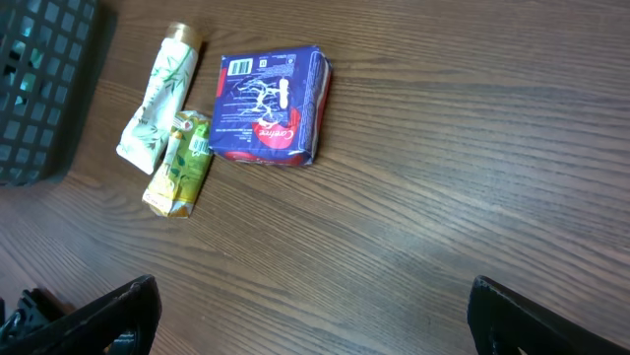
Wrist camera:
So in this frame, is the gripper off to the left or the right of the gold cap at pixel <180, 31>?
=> right
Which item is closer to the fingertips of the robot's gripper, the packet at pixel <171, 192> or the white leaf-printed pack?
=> the packet
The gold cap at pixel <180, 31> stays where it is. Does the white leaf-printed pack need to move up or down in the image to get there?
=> up
